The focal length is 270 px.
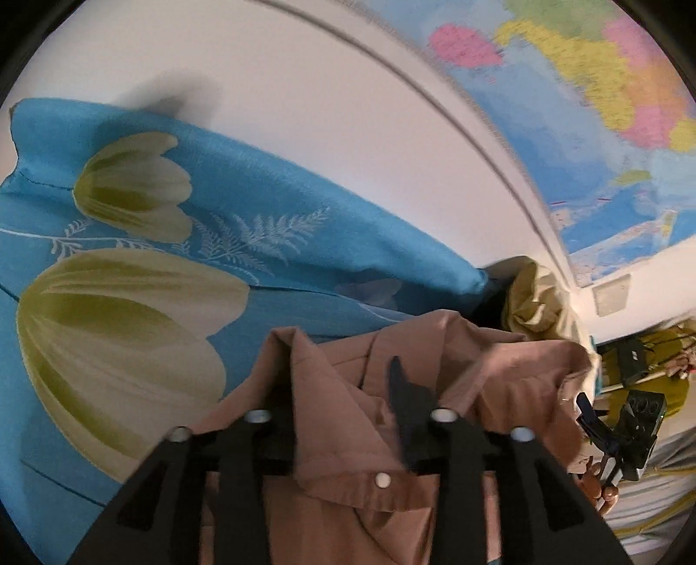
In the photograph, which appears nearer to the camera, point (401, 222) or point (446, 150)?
point (446, 150)

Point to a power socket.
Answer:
[611, 296]

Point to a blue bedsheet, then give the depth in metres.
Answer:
(244,244), 0.193 metres

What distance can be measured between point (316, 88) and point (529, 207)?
0.206 metres

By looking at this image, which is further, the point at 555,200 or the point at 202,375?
the point at 555,200

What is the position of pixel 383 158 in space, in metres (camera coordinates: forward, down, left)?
(0.174, -0.100, -0.026)

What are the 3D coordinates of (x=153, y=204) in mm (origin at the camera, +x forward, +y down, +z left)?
(145, -67, 138)

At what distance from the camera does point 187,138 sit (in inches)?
5.16

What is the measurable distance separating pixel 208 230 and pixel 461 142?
191 millimetres

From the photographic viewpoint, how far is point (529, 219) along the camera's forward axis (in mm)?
215

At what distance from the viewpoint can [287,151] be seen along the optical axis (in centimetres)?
16.7

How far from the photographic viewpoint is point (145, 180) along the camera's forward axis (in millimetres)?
134

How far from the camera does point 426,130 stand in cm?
14.6

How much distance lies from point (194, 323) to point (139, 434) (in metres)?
0.078

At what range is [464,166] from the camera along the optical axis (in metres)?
0.172

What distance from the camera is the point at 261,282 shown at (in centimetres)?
18.0

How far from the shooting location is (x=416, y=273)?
0.280 metres

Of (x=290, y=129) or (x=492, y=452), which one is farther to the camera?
(x=290, y=129)

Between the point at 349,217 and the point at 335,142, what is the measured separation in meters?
0.068

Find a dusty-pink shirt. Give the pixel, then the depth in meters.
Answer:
(374, 452), 0.071 meters
